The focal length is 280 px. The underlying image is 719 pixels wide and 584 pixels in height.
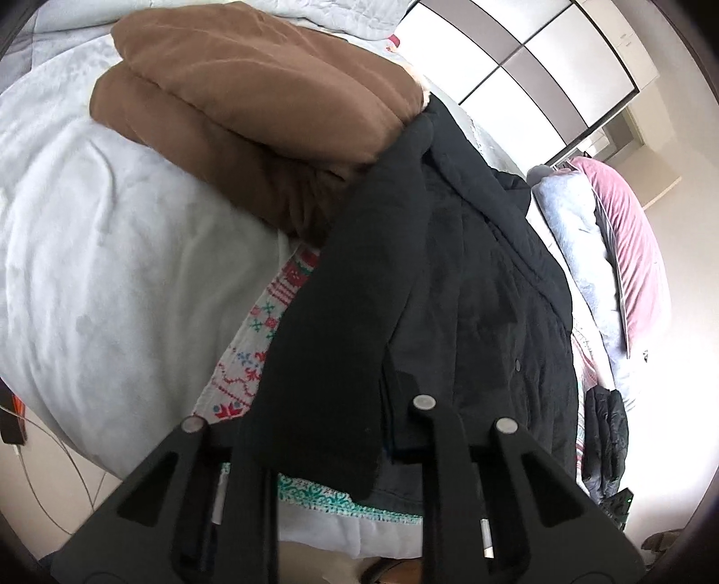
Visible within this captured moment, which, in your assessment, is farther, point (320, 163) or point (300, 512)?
point (320, 163)

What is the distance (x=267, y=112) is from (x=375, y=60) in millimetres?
239

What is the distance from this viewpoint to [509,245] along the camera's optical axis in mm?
416

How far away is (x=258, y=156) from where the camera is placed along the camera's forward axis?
0.170 meters

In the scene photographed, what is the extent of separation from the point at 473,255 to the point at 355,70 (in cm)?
27.3

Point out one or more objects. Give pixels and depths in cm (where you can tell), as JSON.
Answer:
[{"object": "white duvet", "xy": [90, 270]}, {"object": "pink cover", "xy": [634, 243]}, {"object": "black coat", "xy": [472, 292], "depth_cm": 28.9}, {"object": "folded brown garment", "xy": [252, 112], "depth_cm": 14.3}]

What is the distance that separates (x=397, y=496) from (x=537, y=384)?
261 mm

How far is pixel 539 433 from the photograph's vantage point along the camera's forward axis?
9.50 inches

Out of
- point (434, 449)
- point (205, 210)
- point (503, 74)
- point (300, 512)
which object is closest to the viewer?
point (434, 449)

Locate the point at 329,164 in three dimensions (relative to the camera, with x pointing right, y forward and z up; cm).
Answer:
(-1.5, 18.0, 8.7)

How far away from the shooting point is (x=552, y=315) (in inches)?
16.60

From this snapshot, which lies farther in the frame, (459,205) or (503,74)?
(503,74)

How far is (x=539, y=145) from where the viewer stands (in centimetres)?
171.8

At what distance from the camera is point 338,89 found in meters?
0.168

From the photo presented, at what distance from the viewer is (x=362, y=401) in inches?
3.04

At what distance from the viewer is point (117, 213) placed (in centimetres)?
12.7

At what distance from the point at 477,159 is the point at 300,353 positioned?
48.5cm

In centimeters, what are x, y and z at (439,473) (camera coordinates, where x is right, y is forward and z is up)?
(2.1, 5.2, -4.2)
